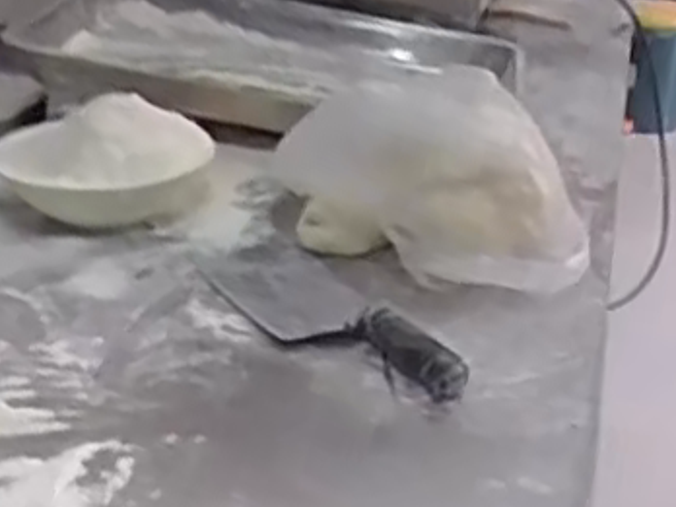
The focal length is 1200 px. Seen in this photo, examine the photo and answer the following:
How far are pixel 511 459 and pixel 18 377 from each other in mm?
298

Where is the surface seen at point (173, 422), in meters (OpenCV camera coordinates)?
(-0.093, 0.096, 0.690)

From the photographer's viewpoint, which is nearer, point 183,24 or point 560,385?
point 560,385

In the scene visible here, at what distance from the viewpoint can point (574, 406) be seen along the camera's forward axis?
0.70 metres

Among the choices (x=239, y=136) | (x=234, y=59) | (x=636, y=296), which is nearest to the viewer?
(x=239, y=136)

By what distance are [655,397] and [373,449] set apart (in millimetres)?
1123

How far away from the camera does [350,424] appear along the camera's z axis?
0.69 meters

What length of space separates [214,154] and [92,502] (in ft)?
1.29

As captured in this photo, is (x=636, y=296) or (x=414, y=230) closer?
(x=414, y=230)

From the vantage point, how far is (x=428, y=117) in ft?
2.68

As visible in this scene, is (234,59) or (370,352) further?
(234,59)

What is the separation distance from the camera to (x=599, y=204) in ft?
3.03

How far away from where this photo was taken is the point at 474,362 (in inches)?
28.78

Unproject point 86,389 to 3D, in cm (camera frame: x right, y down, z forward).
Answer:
(-14.7, 8.0, 71.6)

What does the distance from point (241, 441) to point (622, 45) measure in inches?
30.20

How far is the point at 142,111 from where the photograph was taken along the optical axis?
892 mm

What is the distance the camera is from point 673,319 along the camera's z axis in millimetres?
1702

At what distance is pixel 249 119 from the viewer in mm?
1009

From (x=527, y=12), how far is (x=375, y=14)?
0.677 ft

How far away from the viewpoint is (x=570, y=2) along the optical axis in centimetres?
131.8

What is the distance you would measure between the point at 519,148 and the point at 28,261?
353mm

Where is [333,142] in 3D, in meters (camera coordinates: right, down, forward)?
(-0.003, -0.078, 0.855)

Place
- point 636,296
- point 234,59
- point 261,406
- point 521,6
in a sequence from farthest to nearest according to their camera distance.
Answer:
1. point 636,296
2. point 521,6
3. point 234,59
4. point 261,406
